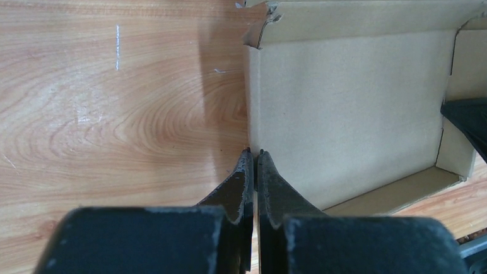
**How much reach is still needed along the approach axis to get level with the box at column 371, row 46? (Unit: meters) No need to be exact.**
0.08 m in the pointing direction.

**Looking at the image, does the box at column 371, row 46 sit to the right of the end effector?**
yes

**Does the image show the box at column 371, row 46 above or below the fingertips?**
In the image, the box at column 371, row 46 is above the fingertips.

